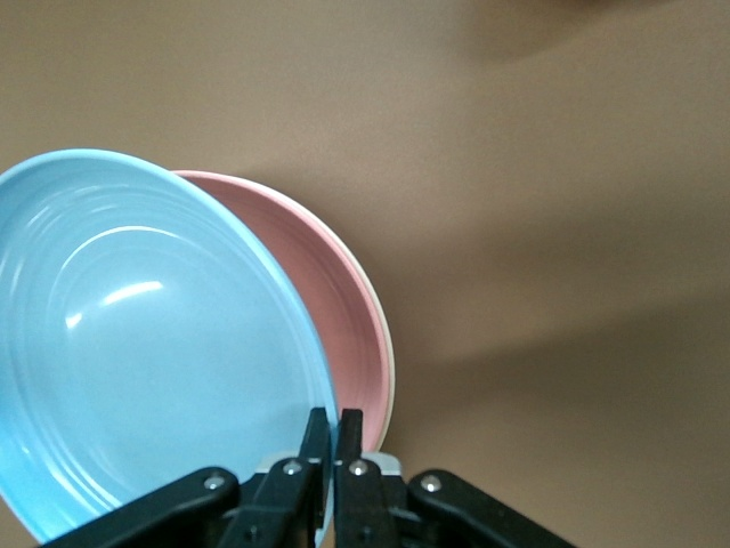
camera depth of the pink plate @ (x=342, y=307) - 22.2 centimeters
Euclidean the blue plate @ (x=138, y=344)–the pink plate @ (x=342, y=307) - 9.4 centimeters
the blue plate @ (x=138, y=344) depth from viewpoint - 16.1 centimeters
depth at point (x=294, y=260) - 22.4 centimeters
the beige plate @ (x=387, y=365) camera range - 21.3 centimeters
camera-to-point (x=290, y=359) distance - 15.1 centimeters
